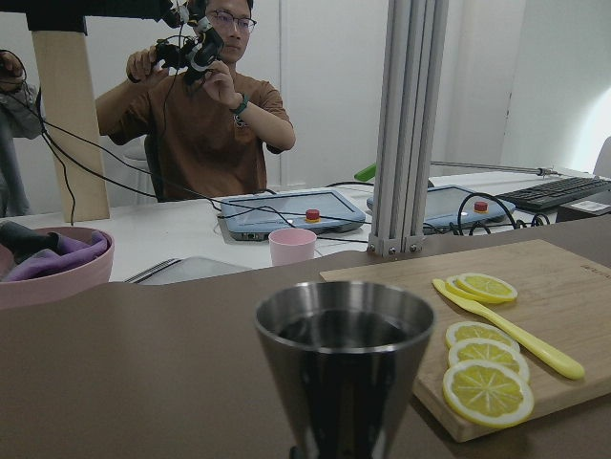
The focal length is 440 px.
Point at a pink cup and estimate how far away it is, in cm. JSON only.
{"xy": [291, 244], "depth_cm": 73.3}
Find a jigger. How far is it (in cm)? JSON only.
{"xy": [361, 387], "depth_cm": 10.0}
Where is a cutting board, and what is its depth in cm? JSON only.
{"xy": [563, 305], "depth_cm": 43.1}
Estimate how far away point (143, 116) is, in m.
1.361
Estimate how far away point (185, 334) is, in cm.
40.4
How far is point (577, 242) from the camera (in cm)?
63.8
